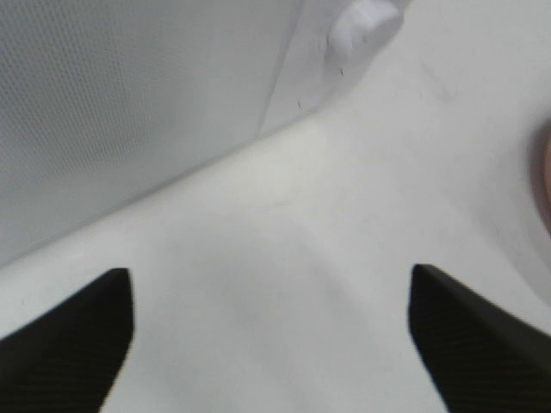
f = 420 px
[request] What distance separates point [388, 324] from the camera (centimeters)? Roughly is fine. Reply in plain English.
[reply] It's roughly 26cm from the lens.
[request] If I drew a straight line from point [108, 387] to point [533, 213], how long would it be (centimeters)? Roughly is fine. Reply in plain English.
[reply] About 31cm, straight-line.
[request] Please give distance of point [388, 324] from point [125, 249]. (Unit: centimeters) Roughly is fine. Reply in plain English.
[reply] Straight line: 16cm.
[request] Need depth of point [533, 213] from the camera. (Unit: centimeters) Roughly is fine. Reply in plain English.
[reply] Maybe 31cm.
[request] I want the one farther from the camera, point [125, 249] or point [126, 293]. Reply in plain English.
[reply] Point [125, 249] is more distant.
